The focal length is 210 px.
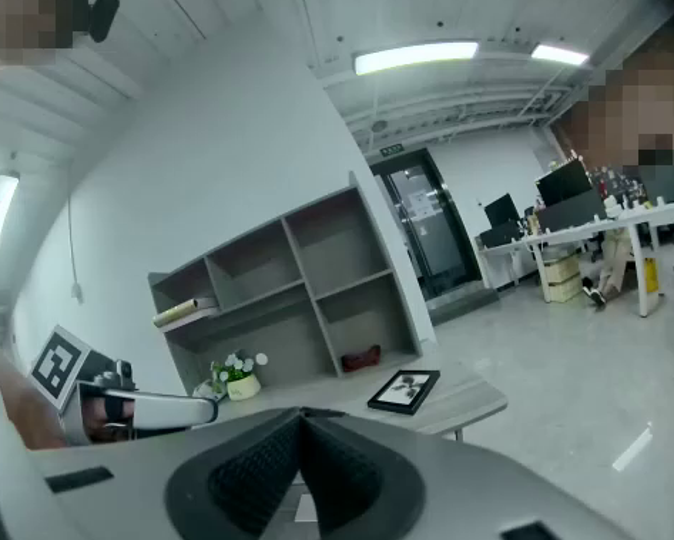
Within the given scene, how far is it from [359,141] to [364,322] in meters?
2.99

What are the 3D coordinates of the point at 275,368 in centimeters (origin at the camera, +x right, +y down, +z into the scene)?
(-23.6, 39.0, 76.4)

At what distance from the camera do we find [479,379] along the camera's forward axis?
0.39 metres

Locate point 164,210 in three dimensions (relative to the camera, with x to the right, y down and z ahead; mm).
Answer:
(-819, -321, 829)

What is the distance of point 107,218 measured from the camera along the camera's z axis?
33.58 inches

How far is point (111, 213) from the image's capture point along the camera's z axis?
85.2cm

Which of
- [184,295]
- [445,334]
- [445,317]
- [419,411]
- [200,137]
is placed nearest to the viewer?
[419,411]

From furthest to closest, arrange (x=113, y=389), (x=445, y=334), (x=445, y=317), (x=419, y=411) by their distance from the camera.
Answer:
(x=445, y=317)
(x=445, y=334)
(x=419, y=411)
(x=113, y=389)

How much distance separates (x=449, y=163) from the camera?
11.831ft

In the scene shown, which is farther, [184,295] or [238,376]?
[184,295]

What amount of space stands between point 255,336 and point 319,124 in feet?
3.00

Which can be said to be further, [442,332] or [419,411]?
[442,332]

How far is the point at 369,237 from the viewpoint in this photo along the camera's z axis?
78.0cm

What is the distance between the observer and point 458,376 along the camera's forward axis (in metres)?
0.43

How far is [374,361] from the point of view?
0.67m

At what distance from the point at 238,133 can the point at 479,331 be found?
10.100ft

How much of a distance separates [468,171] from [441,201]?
79.9cm

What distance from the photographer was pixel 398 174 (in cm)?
372.4

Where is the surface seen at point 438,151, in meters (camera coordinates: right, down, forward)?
(1.866, -2.143, 3.631)

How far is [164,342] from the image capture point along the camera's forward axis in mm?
780

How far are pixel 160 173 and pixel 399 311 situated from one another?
4.287ft

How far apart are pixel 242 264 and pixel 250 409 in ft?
1.79

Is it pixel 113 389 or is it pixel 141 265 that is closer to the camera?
pixel 113 389
